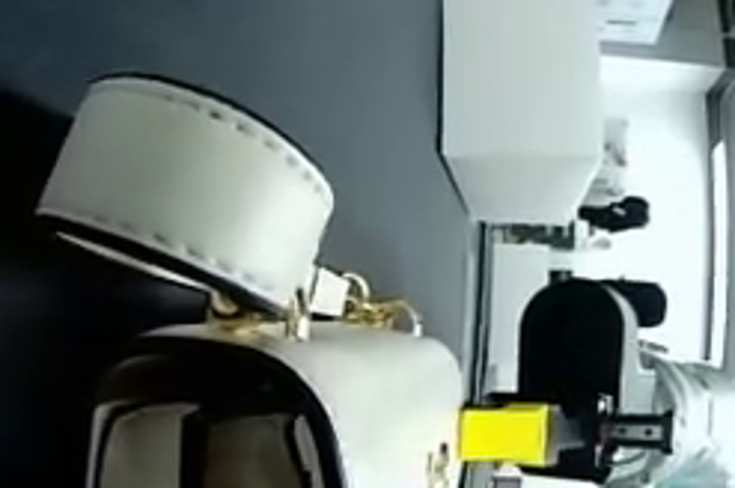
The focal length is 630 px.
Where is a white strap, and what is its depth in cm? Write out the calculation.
Location: (188, 191)
Edge pixels: (164, 263), (233, 101)
Size in the image = √((233 − 164)² + (263 − 101)²) = 176 px
True size ≈ 2.4 cm
Distance from the camera = focal length × true size ÷ size in the image = 630 × 2.4 ÷ 176 = 8.6 cm
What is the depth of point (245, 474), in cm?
11.0
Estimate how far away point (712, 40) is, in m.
4.540
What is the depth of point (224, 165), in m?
0.082
